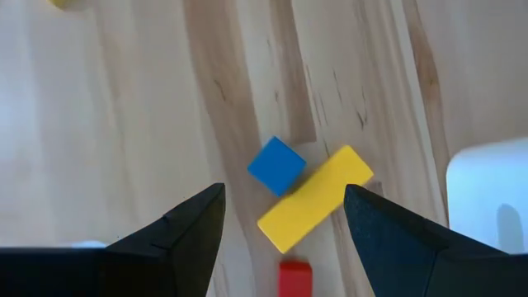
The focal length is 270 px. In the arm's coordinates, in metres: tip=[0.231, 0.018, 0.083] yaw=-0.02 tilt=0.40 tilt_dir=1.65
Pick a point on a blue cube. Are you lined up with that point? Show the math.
Blue cube: at (276, 166)
Where the gripper would land: (285, 183)
Gap right in the picture ~ -0.006 m
Gap up in the picture ~ 0.013 m
Picture right, in the arm's axes = (cos(yaw), sin(yaw)) = (cos(-0.02), sin(-0.02)) = (1.000, -0.020)
Picture up, in the arm's axes = (-sin(yaw), cos(yaw)) = (0.020, 1.000)
Move = gap right * picture right + gap up * picture up = -0.006 * (1.000, -0.020) + 0.013 * (0.020, 1.000) = (-0.006, 0.013) m
Goal = tip + move = (0.231, 0.018) + (-0.006, 0.013) = (0.225, 0.031) m
Distance to move = sqrt((-0.006)**2 + 0.013**2) = 0.014 m
Lined up (within 0.02 m)? 0.014 < 0.02, so yes
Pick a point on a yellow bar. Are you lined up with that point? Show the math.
Yellow bar: at (314, 198)
Where the gripper would land: (285, 183)
Gap right in the picture ~ 0.021 m
Gap up in the picture ~ -0.012 m
Picture right, in the arm's axes = (cos(yaw), sin(yaw)) = (cos(-0.02), sin(-0.02)) = (1.000, -0.020)
Picture up, in the arm's axes = (-sin(yaw), cos(yaw)) = (0.020, 1.000)
Move = gap right * picture right + gap up * picture up = 0.021 * (1.000, -0.020) + (-0.012) * (0.020, 1.000) = (0.021, -0.012) m
Goal = tip + move = (0.231, 0.018) + (0.021, -0.012) = (0.252, 0.006) m
Distance to move = sqrt(0.021**2 + (-0.012)**2) = 0.024 m
Lined up (within 0.02 m)? 0.024 >= 0.02, so no
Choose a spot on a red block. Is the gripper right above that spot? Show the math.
Red block: at (294, 276)
Where the gripper would land: (285, 183)
Gap right in the picture ~ 0.006 m
Gap up in the picture ~ -0.071 m
Picture right, in the arm's axes = (cos(yaw), sin(yaw)) = (cos(-0.02), sin(-0.02)) = (1.000, -0.020)
Picture up, in the arm's axes = (-sin(yaw), cos(yaw)) = (0.020, 1.000)
Move = gap right * picture right + gap up * picture up = 0.006 * (1.000, -0.020) + (-0.071) * (0.020, 1.000) = (0.005, -0.071) m
Goal = tip + move = (0.231, 0.018) + (0.005, -0.071) = (0.236, -0.053) m
Distance to move = sqrt(0.005**2 + (-0.071)**2) = 0.071 m
Lined up (within 0.02 m)? 0.071 >= 0.02, so no
